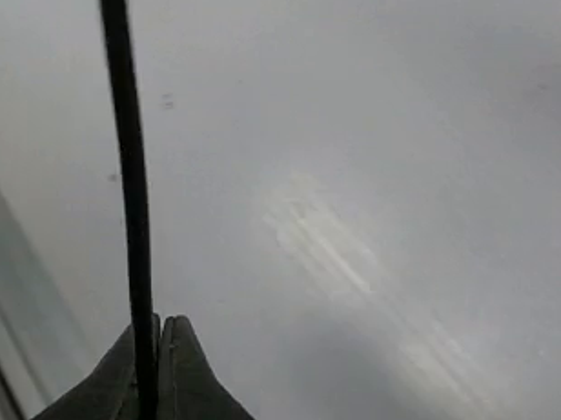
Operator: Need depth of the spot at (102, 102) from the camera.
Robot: About 31.1 cm.
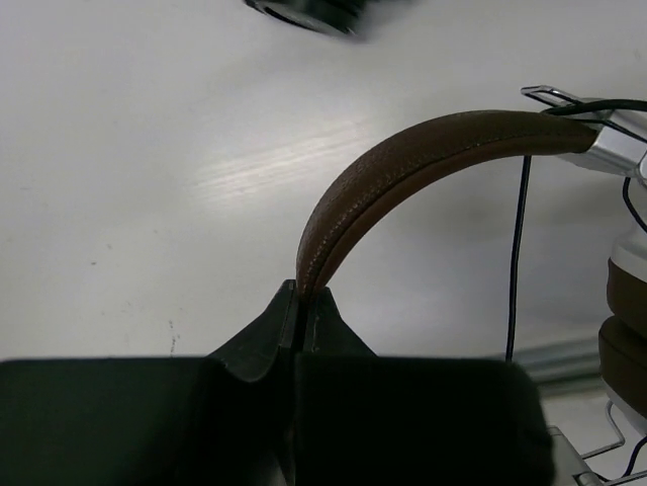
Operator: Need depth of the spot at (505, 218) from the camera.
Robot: About 29.7 cm.
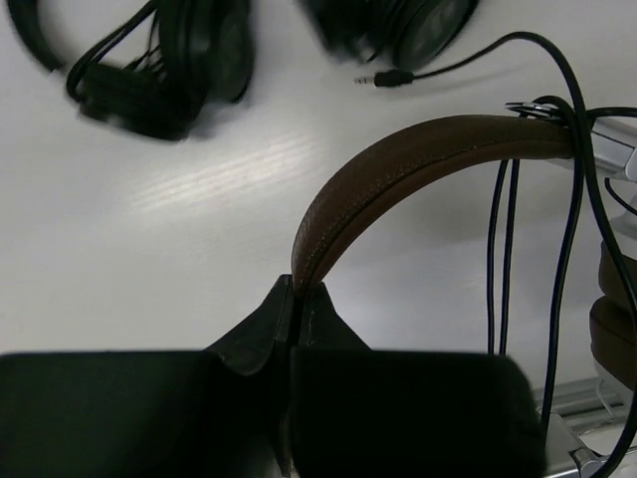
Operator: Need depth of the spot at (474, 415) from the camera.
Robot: About 3.0 cm.
